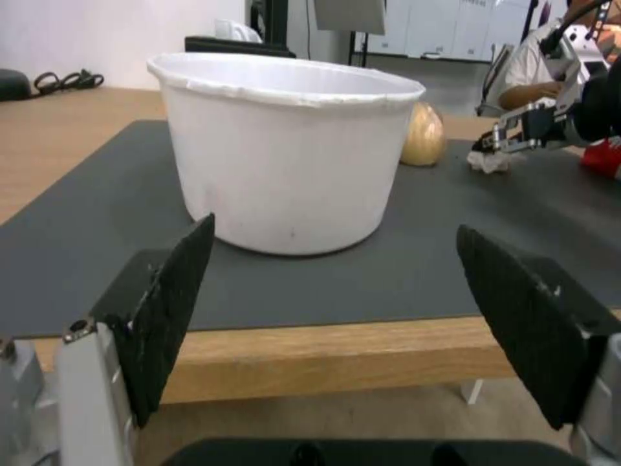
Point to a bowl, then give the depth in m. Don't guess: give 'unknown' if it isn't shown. (284, 149), 0.20 meters
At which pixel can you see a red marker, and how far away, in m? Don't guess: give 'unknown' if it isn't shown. unknown
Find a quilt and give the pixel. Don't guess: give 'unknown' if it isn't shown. unknown
